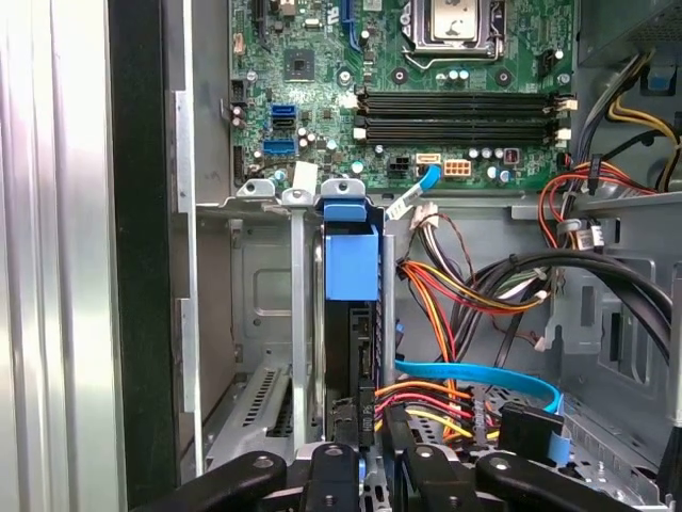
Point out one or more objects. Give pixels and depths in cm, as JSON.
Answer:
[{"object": "disk", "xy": [351, 321], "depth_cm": 17.5}]

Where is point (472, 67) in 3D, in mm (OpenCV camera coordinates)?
(95, -139, 302)

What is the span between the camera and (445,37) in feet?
0.96

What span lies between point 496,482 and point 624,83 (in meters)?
0.30

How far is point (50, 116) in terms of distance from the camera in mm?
314

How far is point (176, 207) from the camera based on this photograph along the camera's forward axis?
0.15 metres

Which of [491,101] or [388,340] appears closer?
[388,340]

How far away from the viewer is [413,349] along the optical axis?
328mm

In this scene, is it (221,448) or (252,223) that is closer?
(221,448)

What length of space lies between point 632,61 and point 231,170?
0.29 m

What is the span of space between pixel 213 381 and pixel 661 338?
9.36 inches

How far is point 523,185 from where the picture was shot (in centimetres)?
30.9

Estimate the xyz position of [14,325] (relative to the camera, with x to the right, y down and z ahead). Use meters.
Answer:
(-0.253, 0.050, 0.323)

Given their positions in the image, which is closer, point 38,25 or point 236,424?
point 236,424

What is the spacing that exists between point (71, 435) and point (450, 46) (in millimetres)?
412

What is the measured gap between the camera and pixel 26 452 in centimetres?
33.1

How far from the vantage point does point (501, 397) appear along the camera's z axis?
1.016 ft

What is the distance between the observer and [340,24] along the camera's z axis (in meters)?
0.30
